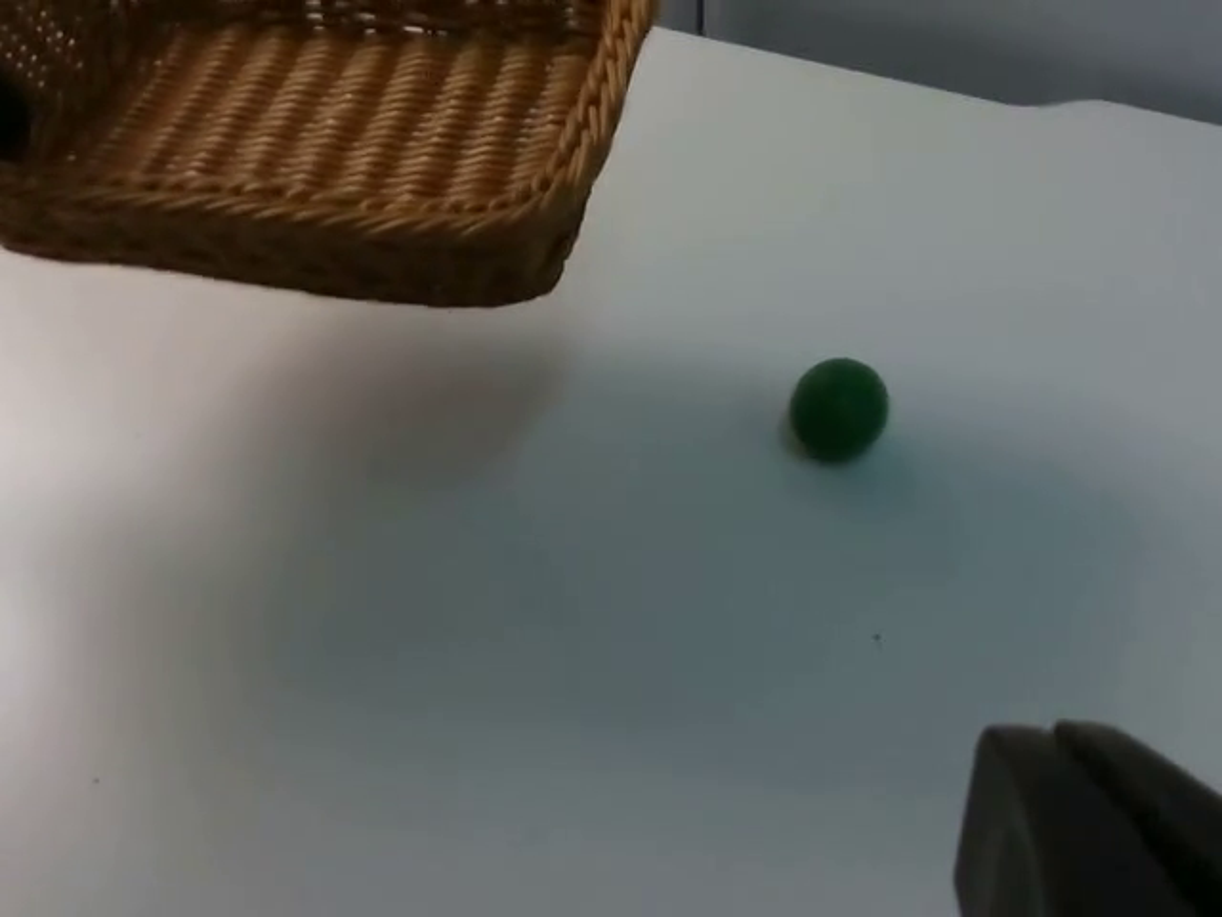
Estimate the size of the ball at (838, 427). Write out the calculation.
Real size ≈ 4.7 cm
Endpoints: (838, 358), (838, 465)
Size in the image = 465 - 358 = 107 px
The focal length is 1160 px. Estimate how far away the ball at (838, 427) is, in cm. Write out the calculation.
Depth = focal length × real size / size in the image = 1160 × 4.7 / 107 = 51.0 cm
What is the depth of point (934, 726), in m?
0.432
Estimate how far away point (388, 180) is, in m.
0.441
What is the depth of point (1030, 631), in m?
0.460
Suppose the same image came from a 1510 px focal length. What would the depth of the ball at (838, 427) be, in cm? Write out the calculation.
Depth = focal length × real size / size in the image = 1510 × 4.7 / 107 = 66.3 cm
